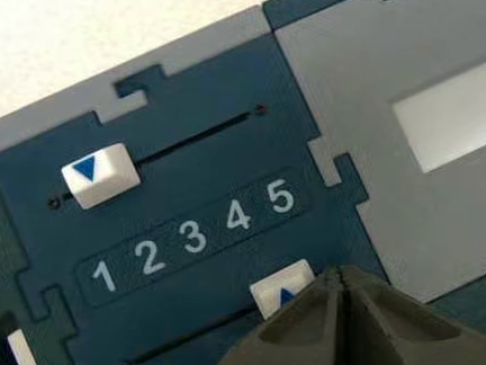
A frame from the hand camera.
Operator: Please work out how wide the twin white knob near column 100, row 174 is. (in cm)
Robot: 1.9
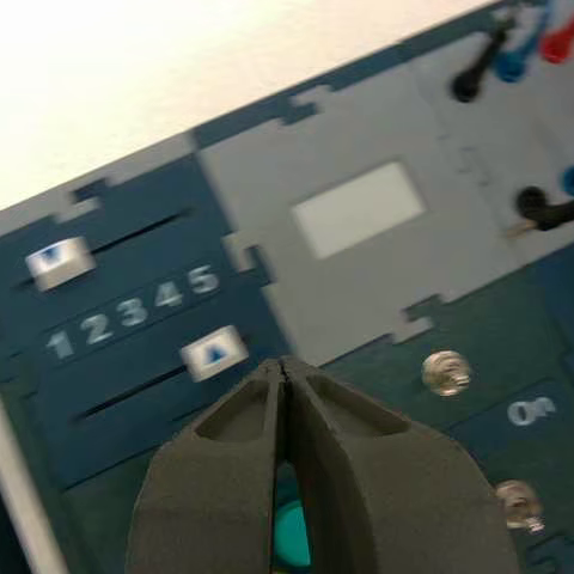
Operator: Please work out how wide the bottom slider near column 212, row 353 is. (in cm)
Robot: 1.4
